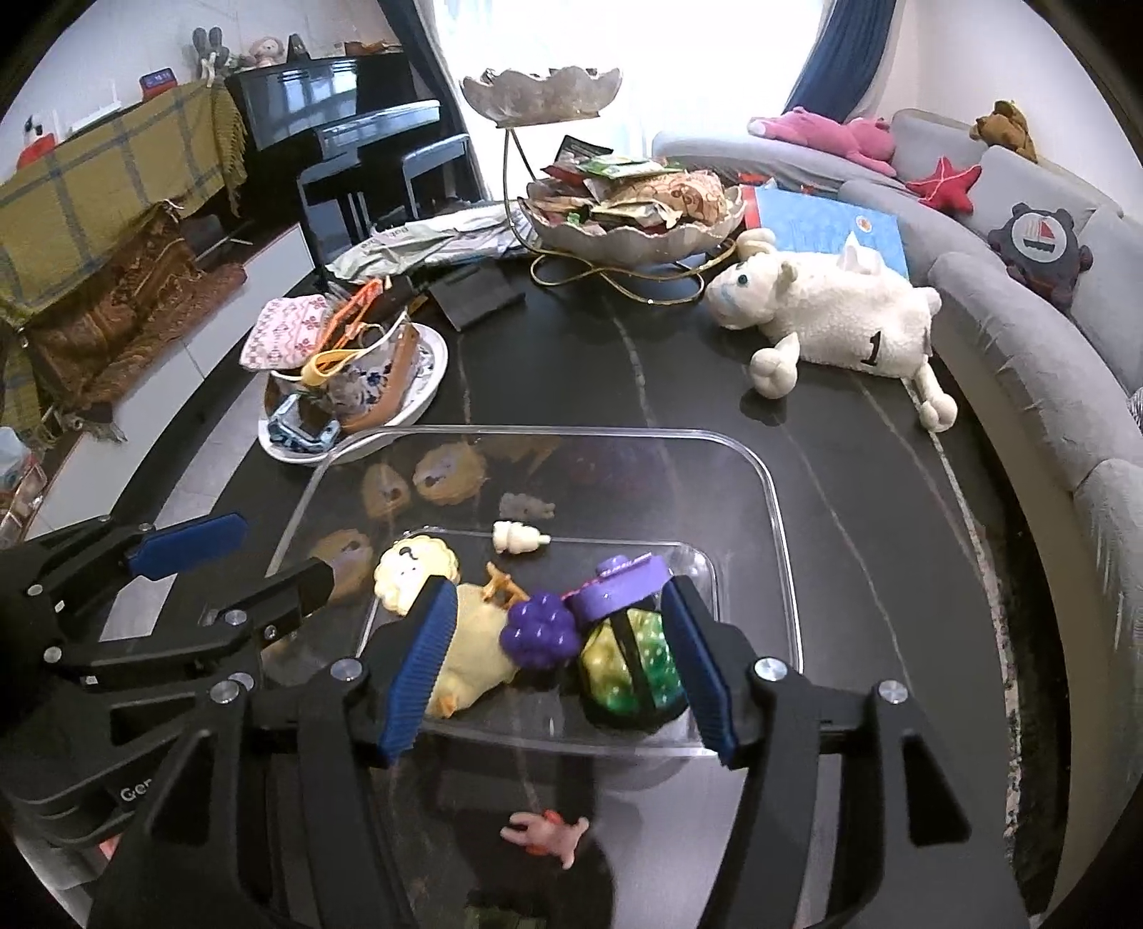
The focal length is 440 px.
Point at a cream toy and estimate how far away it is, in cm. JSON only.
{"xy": [509, 537], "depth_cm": 27.2}
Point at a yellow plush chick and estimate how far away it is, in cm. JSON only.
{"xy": [473, 666], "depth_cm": 19.5}
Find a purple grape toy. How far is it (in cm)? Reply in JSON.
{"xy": [541, 637], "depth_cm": 19.4}
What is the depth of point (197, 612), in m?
0.263
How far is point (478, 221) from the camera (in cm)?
66.2
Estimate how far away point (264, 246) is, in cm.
111.7
